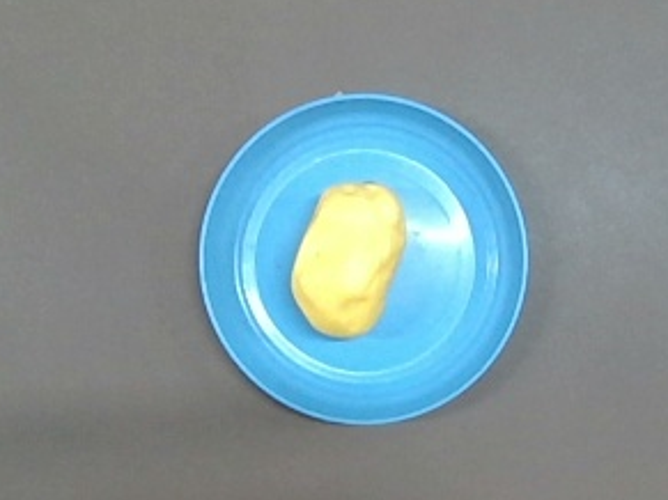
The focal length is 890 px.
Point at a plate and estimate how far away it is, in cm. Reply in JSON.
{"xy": [244, 315], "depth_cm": 54.4}
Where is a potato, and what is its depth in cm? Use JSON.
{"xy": [350, 262], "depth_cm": 50.0}
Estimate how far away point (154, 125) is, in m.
0.547
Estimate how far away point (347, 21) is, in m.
0.541
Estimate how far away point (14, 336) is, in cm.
55.9
